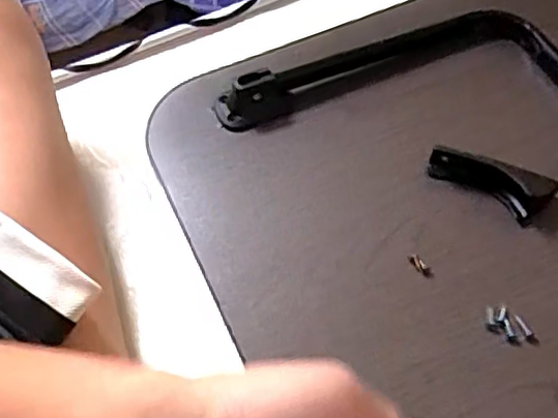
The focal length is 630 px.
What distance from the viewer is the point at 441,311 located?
0.404m

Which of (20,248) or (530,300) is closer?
(20,248)

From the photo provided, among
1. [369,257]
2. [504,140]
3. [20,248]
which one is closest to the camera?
[20,248]

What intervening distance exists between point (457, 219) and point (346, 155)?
9.2 cm

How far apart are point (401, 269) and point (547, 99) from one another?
203 millimetres

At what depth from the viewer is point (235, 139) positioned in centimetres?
47.8

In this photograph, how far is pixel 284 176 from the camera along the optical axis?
458 millimetres

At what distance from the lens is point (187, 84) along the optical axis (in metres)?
0.507

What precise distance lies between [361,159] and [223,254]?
127 millimetres

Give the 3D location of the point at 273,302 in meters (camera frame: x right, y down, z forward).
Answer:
(-0.003, 0.060, 0.406)

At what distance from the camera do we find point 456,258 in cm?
42.3

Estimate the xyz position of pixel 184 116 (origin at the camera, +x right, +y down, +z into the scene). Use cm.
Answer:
(-7.3, -7.2, 48.8)

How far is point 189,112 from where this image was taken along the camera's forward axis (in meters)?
0.490

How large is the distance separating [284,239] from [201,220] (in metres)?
0.060

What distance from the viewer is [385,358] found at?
388mm

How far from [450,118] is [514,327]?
0.569 feet

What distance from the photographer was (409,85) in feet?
1.661

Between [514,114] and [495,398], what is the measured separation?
0.226m

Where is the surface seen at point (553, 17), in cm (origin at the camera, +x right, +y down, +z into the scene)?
(23.3, -16.4, 54.9)

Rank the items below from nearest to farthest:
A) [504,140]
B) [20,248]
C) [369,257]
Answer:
[20,248]
[369,257]
[504,140]

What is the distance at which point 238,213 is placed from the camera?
44.1 cm

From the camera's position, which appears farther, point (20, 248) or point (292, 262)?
point (292, 262)

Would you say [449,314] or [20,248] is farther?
[449,314]
